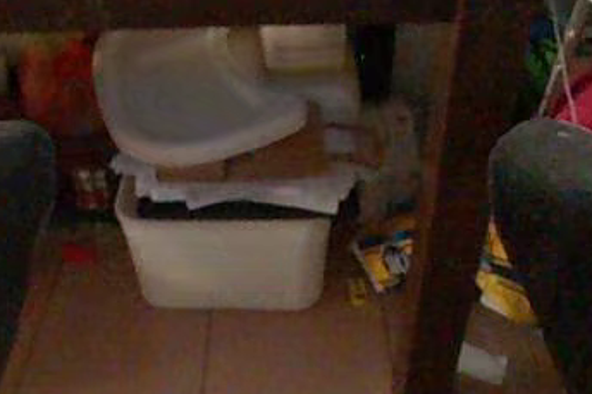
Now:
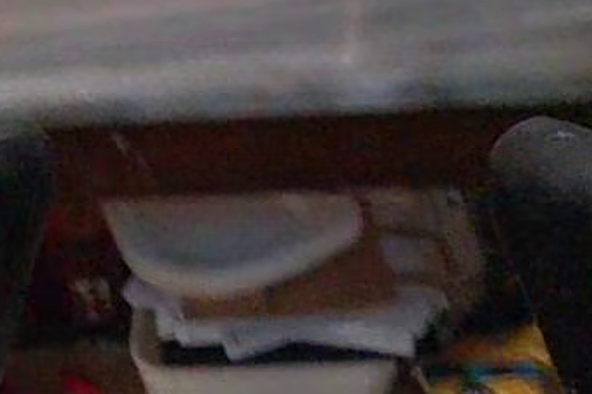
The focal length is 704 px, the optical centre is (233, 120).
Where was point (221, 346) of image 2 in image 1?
[184, 202]
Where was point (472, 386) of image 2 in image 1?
[393, 249]
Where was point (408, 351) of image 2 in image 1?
[335, 211]
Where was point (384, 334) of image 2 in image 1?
[317, 197]
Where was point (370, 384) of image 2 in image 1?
[307, 238]
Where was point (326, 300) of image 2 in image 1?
[271, 170]
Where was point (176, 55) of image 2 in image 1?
out of view
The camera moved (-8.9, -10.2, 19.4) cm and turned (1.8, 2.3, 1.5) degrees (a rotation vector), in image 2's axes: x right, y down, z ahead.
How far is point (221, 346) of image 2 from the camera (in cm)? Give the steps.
Same point in image 1: (184, 202)
Lens distortion: small
Corrected for the turn = (184, 202) rotated by (-1.8, -2.3, -1.5) degrees = (158, 226)
Disparity in y = 226 - 346 = -120 px
Pixels from centre = 226 - 120 = 106 px
Depth = (focal length · move down - pixels from centre · move ahead) / disparity = (704 · (-10.2) - 106 · 19.4) / (-120) = (-7180.8 - 2056.4) / (-120) = -9237.2 / (-120) = 77.0 cm
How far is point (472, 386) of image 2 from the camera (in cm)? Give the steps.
Same point in image 1: (393, 249)
Lens distortion: small
Corrected for the turn = (393, 249) rotated by (-1.8, -2.3, -1.5) degrees = (368, 267)
Disparity in y = 267 - 386 = -119 px
Pixels from centre = 267 - 120 = 147 px
Depth = (focal length · move down - pixels from centre · move ahead) / disparity = (704 · (-10.2) - 147 · 19.4) / (-119) = (-7180.8 - 2851.8) / (-119) = -10032.6 / (-119) = 84.3 cm
